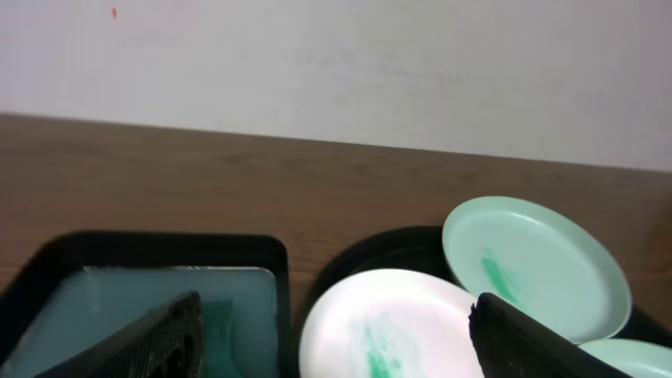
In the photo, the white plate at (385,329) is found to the right of the gripper.
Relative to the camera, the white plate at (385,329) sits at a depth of 0.287 meters.
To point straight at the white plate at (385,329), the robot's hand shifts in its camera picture down.
